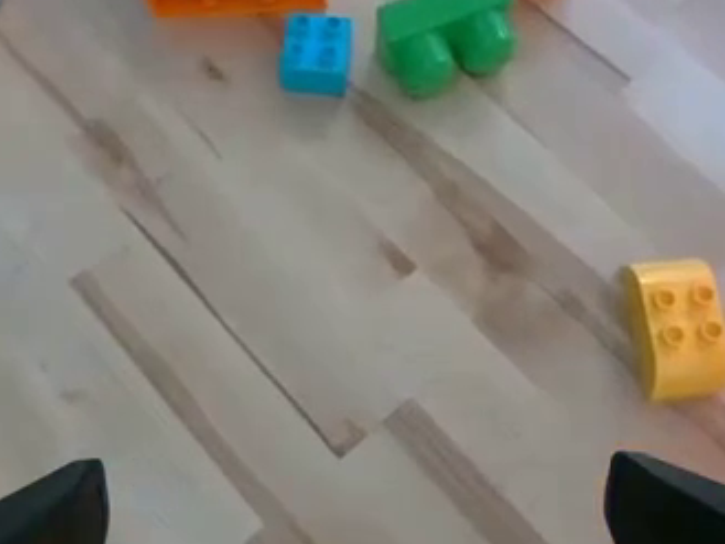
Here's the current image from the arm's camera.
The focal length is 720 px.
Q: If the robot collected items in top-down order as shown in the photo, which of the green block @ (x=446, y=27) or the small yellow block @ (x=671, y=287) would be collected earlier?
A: the green block
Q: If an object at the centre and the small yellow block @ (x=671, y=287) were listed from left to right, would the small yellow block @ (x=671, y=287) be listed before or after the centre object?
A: after
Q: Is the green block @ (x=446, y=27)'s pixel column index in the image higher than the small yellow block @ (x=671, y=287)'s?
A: no
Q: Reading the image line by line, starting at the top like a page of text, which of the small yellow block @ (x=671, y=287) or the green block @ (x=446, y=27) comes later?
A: the small yellow block
